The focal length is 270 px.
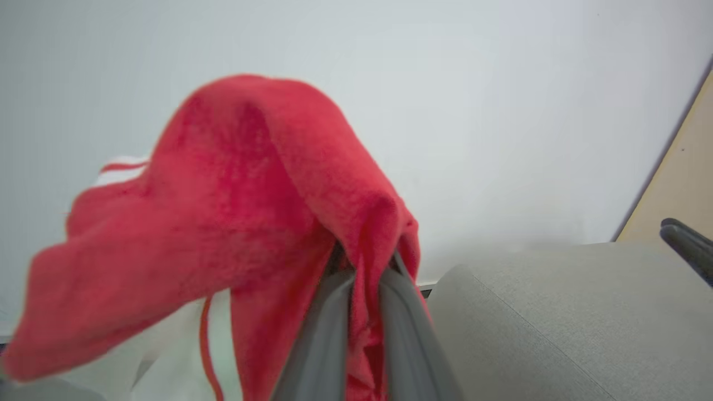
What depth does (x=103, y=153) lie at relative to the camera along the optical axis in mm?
445

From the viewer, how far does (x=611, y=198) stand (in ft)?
3.928

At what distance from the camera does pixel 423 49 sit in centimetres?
58.5

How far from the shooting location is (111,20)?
0.379 meters

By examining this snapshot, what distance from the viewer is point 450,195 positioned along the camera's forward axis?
80.6 cm

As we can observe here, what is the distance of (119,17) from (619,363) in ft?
2.973

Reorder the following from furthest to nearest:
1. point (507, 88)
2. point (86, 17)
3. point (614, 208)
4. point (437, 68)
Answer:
point (614, 208) > point (507, 88) > point (437, 68) > point (86, 17)

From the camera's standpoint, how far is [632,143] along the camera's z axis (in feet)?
3.502

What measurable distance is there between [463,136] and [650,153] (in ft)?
3.757

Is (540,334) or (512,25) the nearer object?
(540,334)

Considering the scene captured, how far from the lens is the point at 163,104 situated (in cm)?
45.1

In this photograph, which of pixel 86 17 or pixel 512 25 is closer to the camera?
pixel 86 17

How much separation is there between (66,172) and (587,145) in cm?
142.6

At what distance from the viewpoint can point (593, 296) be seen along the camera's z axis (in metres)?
0.498

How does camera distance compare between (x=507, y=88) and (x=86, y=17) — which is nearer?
(x=86, y=17)

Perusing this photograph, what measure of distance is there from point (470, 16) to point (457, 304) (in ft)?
2.084

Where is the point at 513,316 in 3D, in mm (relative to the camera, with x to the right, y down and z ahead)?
(281, 187, 479)

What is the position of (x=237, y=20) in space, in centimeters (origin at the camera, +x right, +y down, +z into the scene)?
(-20.1, -32.2, 44.1)

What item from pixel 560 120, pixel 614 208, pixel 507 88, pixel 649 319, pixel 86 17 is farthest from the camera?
pixel 614 208

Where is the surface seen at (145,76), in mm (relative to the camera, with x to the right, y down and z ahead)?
(-345, -223, 426)

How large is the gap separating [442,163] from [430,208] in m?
0.136

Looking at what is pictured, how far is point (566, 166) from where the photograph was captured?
0.954m

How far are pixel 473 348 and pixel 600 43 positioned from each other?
946 millimetres
